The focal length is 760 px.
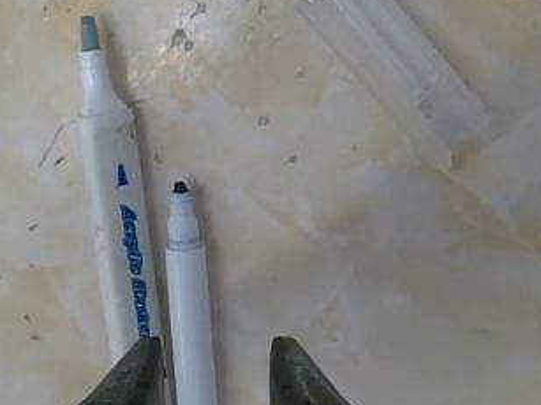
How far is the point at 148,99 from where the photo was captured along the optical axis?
167 mm

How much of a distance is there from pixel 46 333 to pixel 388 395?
0.086m

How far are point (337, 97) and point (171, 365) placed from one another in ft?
0.247

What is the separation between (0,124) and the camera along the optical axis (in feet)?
0.578

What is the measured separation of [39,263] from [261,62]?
0.074 meters

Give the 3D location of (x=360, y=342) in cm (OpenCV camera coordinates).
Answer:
(2.0, 3.2, 17.2)

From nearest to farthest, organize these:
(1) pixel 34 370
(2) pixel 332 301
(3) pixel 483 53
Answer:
(3) pixel 483 53 < (2) pixel 332 301 < (1) pixel 34 370

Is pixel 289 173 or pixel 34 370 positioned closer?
pixel 289 173

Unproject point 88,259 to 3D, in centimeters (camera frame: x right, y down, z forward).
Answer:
(-4.4, 1.4, 18.1)

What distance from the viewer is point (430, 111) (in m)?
0.154

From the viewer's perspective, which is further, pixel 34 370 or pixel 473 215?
pixel 34 370

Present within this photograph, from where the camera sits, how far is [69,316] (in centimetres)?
18.7

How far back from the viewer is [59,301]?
0.186 metres

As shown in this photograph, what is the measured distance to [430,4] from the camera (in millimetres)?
150

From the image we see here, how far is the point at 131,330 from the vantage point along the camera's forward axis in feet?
0.569

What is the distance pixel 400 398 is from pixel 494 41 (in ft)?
0.265

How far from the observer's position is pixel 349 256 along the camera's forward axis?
0.167 meters

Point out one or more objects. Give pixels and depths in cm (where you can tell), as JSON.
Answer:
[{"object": "thicker grey-tipped pen", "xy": [117, 198], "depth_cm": 16.5}, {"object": "thin blue-tipped pen", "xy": [192, 351], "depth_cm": 17.8}, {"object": "clear cap", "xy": [397, 58]}]
